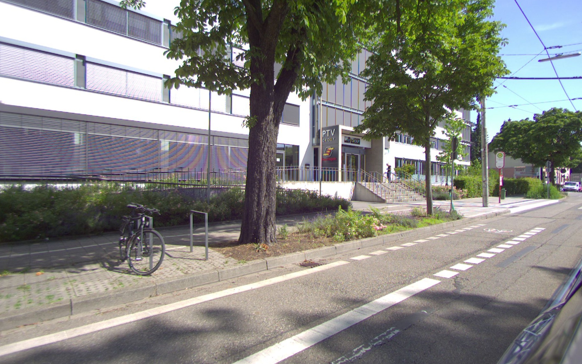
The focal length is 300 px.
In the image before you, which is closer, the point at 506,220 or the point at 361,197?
the point at 506,220

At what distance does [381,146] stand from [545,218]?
14.7 m

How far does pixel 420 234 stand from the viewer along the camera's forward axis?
9378mm

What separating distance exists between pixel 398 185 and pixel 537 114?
83.6ft

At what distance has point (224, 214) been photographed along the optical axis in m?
6.36

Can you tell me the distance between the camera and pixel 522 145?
3363cm

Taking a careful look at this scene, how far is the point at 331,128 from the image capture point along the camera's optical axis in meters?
22.9

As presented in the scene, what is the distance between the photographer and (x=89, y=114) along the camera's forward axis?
1461 cm

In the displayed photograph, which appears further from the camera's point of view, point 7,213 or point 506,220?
point 506,220

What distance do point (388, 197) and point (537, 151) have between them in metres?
26.3

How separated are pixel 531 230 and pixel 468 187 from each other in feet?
58.4

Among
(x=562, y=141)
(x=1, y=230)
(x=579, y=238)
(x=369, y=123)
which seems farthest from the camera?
(x=562, y=141)

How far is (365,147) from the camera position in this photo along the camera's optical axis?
2806 cm

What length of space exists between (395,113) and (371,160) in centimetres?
1580

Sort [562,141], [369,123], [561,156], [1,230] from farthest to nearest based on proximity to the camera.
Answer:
[561,156] > [562,141] > [369,123] > [1,230]

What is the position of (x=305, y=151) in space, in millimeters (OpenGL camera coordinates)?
(1148, 2394, -24412)

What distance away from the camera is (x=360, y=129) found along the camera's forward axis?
13.6 m

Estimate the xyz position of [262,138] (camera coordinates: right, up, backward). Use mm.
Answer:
(-1994, 2981, -21620)

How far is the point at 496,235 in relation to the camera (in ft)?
28.9

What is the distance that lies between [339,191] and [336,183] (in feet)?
2.21

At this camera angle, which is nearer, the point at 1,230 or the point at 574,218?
the point at 1,230

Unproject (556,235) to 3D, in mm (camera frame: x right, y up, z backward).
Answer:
(7605, -1471, -8798)

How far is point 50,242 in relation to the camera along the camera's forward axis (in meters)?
7.01
